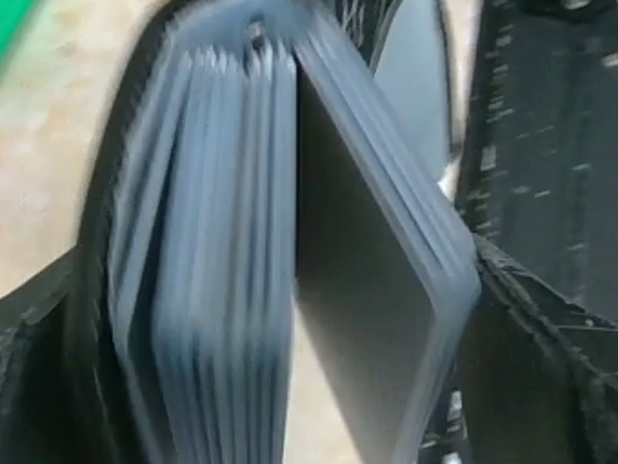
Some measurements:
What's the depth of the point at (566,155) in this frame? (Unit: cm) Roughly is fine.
50 centimeters
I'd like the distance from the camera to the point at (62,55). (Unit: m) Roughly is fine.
0.51 meters
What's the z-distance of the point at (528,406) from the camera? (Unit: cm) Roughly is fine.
10 centimeters
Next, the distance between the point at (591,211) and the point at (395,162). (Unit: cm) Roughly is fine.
40 centimeters
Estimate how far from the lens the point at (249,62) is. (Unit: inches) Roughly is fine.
5 inches
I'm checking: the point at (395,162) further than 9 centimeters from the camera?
yes
